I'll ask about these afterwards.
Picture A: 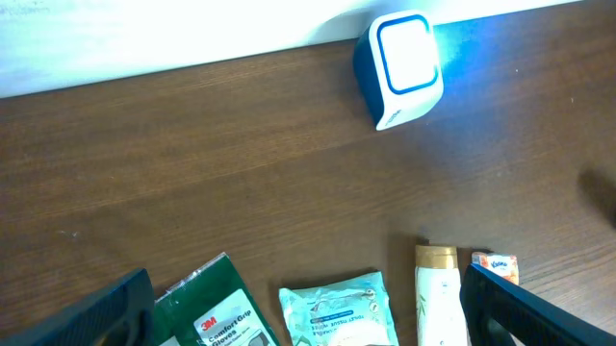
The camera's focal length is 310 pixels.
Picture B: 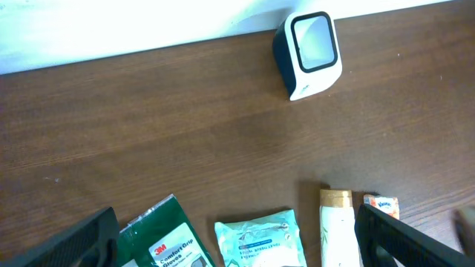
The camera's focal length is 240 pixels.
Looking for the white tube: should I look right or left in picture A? right
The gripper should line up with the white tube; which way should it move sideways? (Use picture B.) right
